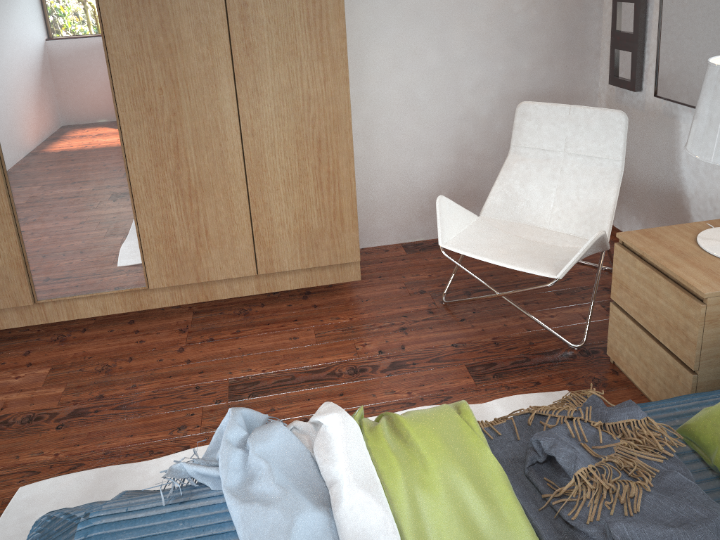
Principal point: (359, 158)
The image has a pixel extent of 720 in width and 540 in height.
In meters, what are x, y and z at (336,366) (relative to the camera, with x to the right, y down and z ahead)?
(-0.09, 0.78, 2.31)

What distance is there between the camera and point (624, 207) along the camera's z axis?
3.15 meters

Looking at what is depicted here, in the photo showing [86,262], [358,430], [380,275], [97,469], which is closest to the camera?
[358,430]

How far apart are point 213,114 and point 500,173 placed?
52.8 inches

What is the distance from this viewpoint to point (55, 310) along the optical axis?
249 centimetres

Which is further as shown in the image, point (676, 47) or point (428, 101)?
point (428, 101)

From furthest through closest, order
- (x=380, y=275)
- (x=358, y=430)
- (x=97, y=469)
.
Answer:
1. (x=380, y=275)
2. (x=97, y=469)
3. (x=358, y=430)

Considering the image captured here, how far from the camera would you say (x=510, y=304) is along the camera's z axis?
2.66 meters

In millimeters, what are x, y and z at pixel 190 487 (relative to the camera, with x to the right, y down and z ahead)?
(-398, 775, 1446)

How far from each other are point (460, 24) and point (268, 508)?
2.36 m

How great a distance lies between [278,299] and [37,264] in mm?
1003

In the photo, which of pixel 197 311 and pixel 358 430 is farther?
pixel 197 311

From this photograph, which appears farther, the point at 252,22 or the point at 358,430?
the point at 252,22

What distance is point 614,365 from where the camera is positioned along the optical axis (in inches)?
87.6

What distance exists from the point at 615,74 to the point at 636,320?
1438 millimetres

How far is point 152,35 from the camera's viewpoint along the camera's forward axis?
7.32 feet

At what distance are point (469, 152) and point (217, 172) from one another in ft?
4.61

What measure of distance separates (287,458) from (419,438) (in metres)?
0.30

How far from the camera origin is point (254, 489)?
4.29ft

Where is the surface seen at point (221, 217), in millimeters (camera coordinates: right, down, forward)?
(-559, 237, 2469)

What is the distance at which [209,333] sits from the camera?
257 centimetres

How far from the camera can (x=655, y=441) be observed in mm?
1372

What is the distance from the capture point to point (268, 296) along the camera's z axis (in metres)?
2.84
